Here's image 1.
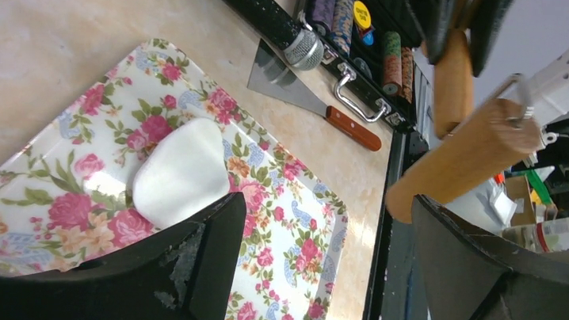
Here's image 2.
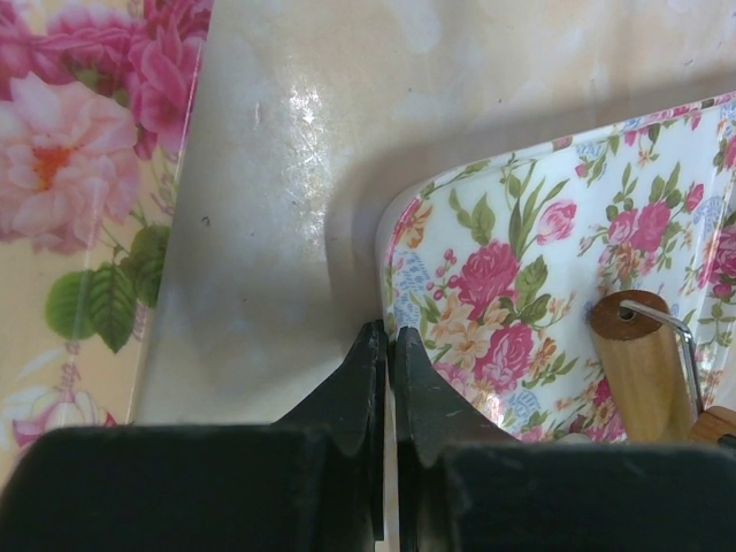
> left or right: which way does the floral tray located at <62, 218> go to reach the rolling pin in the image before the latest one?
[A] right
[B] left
A
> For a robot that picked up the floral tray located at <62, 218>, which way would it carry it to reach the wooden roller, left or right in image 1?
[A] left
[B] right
B
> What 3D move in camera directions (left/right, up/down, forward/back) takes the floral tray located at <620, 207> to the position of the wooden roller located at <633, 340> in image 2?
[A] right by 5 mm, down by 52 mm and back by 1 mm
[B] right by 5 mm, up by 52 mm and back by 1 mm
A
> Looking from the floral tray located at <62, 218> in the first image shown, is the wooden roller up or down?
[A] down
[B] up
B
